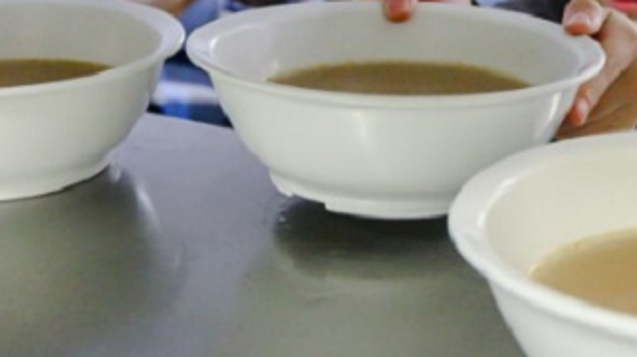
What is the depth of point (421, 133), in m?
0.739
